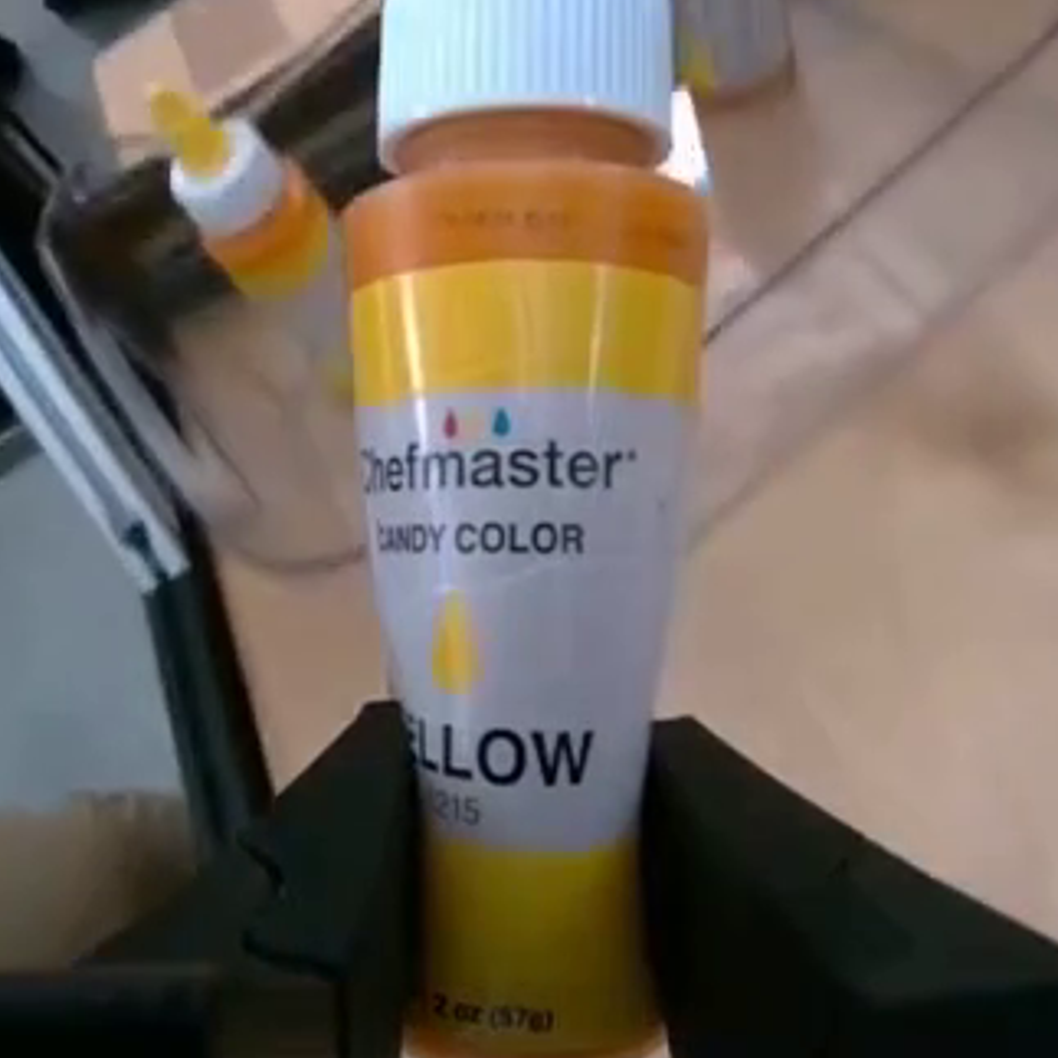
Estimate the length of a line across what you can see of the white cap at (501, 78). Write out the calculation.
Physical size ≈ 2.6 cm
Endpoints: (381, 78), (673, 78)
Apparent size = 673 − 381 = 292 px
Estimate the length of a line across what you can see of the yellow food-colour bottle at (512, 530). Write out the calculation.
Physical size ≈ 2.7 cm
Endpoints: (371, 530), (679, 530)
Apparent size = 679 − 371 = 308 px
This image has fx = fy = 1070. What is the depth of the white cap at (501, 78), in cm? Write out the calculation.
Distance = focal length × physical size ÷ apparent size = 1070 × 2.6 ÷ 292 = 9.5 cm
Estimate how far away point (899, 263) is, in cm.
29.9
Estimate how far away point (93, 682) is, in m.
1.43
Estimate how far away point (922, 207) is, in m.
0.30
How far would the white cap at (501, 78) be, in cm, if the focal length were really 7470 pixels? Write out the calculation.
Distance = focal length × physical size ÷ apparent size = 7470 × 2.6 ÷ 292 = 66.5 cm
